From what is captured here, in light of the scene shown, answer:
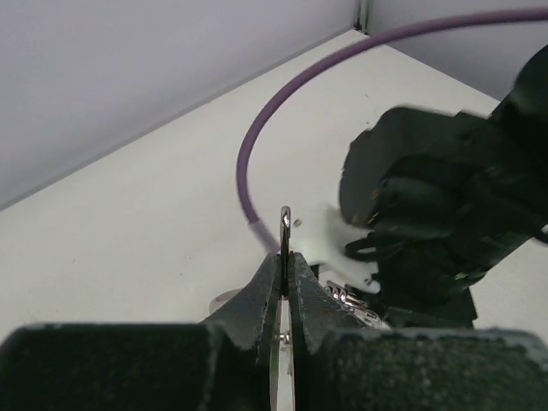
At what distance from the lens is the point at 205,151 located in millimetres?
675

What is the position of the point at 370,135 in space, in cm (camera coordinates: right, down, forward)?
(5.3, -3.8, 20.5)

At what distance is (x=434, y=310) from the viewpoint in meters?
0.266

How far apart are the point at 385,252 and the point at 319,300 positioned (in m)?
0.186

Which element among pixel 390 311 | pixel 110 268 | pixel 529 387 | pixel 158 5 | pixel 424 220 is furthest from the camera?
pixel 158 5

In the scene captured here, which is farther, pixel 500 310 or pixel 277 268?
pixel 500 310

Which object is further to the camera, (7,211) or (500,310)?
(7,211)

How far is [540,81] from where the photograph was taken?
181 millimetres

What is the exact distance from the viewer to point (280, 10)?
77.6 centimetres

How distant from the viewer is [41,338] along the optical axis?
0.034m

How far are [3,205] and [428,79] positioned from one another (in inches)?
32.02

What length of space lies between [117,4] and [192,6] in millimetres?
128

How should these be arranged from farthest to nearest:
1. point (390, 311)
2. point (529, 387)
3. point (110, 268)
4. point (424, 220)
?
point (110, 268)
point (390, 311)
point (424, 220)
point (529, 387)

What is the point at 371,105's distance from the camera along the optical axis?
713mm

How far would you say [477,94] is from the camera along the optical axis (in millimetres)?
708

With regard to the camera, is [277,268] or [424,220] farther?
[424,220]

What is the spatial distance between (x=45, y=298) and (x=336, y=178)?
0.457 meters

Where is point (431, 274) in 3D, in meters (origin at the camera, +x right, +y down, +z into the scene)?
(0.107, 0.047, 0.250)

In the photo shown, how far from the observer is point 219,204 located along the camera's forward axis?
600 mm

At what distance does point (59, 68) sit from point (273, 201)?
1.267 ft

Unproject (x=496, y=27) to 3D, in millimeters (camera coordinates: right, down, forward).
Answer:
(411, -329, 683)

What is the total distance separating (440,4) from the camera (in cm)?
74.7

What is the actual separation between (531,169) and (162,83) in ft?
2.157
